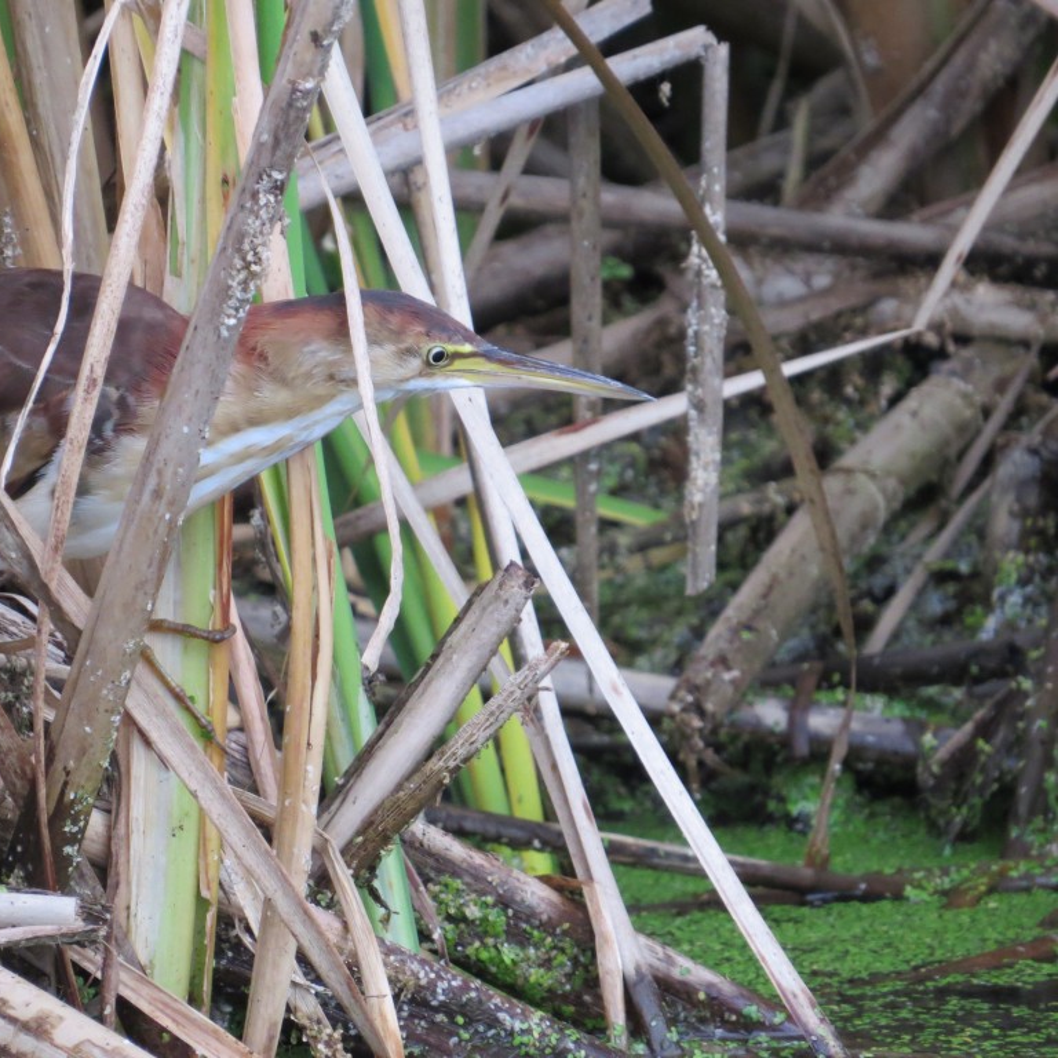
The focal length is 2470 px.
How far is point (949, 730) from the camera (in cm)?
85.4
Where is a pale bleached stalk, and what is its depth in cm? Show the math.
Position in the image: (707, 335)
Endpoints: (699, 593), (715, 47)
Size in the image = √((715 - 699)² + (593 - 47)²) = 546 px
Actual size ≈ 17.1 cm
Distance = focal length × actual size / size in the image = 2470 × 17.1 / 546 = 77.4 cm
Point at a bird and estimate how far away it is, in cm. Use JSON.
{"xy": [143, 353], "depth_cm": 66.2}
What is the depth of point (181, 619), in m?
0.612
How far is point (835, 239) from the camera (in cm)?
102.0
